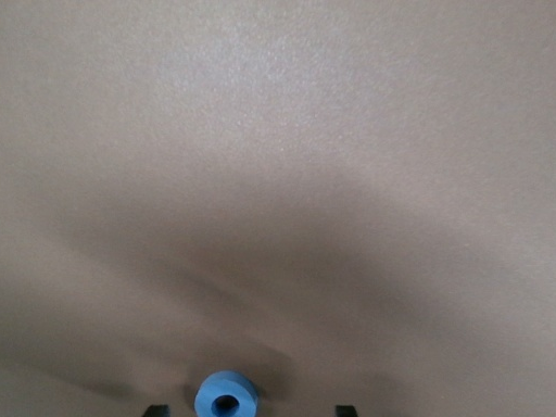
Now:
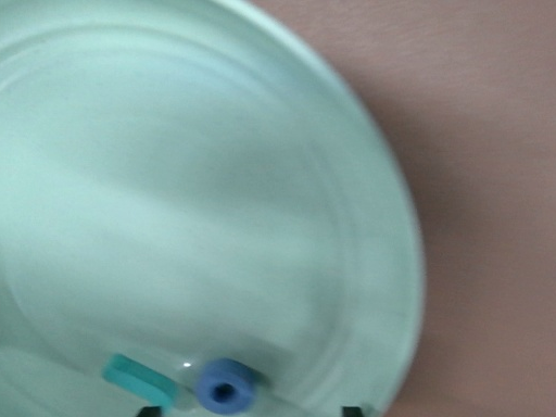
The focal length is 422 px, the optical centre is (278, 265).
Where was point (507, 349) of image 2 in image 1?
[35, 66]
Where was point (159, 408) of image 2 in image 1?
on the gripper
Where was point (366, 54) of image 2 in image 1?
out of view
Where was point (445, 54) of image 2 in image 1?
out of view
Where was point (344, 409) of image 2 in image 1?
on the gripper
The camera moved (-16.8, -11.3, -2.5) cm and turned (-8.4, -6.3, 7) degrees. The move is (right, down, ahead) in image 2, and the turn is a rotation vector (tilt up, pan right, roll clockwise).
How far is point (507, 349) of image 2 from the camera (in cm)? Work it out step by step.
Same point in image 1: (35, 66)
Lens distortion: small
Without the rotation = (35, 66) rotated by (8.4, 6.3, -7) degrees = (52, 30)
Disparity in x = 52 - 507 = -455 px
Pixels from centre = 52 - 278 = -226 px
Depth = (focal length × move right - pixels from centre × move ahead) / disparity = (422 × (-16.8) - (-226) × (-2.5)) / (-455) = (-7089.6 - 565) / (-455) = -7654.6 / (-455) = 16.8 cm
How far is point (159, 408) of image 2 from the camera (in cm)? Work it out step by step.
Same point in image 1: it moves with the camera, so can't triangulate
Depth ≈ 15.2 cm
